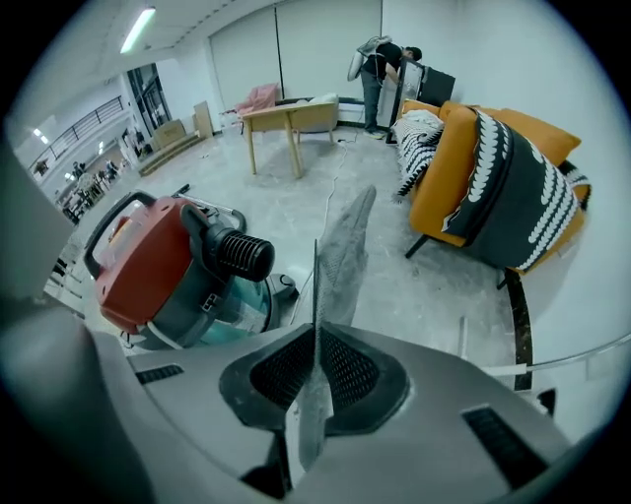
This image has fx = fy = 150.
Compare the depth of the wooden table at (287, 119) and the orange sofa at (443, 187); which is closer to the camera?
The orange sofa.
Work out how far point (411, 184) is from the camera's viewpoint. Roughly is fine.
0.43 m.
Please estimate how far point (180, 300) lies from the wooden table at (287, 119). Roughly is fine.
1.02 m.
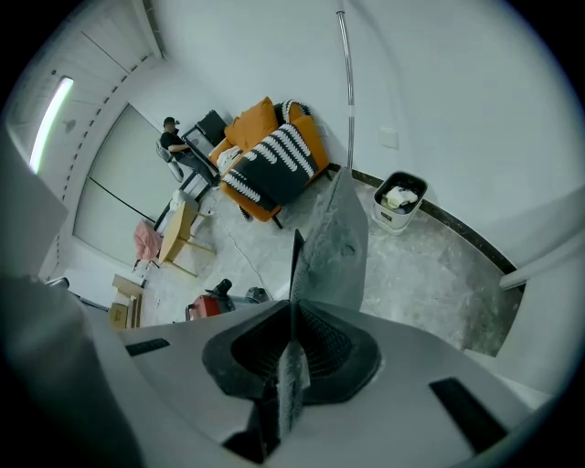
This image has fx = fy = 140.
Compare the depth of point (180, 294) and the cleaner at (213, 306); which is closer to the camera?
The cleaner at (213, 306).
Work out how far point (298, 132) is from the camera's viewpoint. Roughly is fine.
0.70 m.
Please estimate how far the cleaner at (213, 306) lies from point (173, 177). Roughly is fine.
3.35 m.
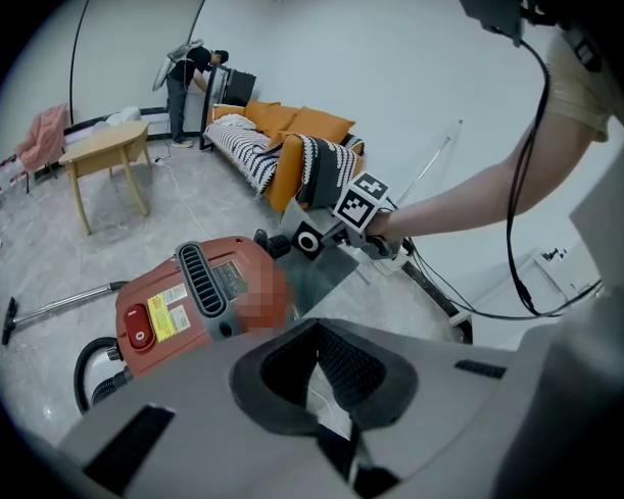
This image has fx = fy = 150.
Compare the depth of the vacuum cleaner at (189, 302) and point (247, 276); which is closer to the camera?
The vacuum cleaner at (189, 302).
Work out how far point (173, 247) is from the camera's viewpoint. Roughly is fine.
0.62 m.
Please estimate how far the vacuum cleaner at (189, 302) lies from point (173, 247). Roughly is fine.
0.71 m.
